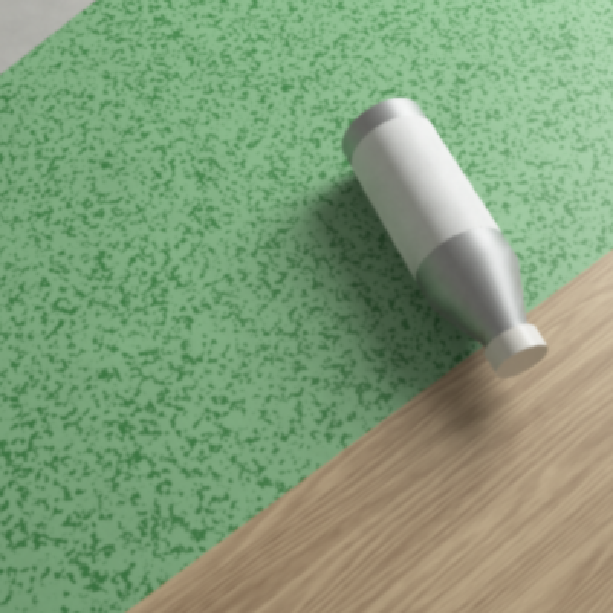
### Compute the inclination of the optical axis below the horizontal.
58°

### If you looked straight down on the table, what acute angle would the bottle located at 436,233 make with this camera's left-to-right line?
68°

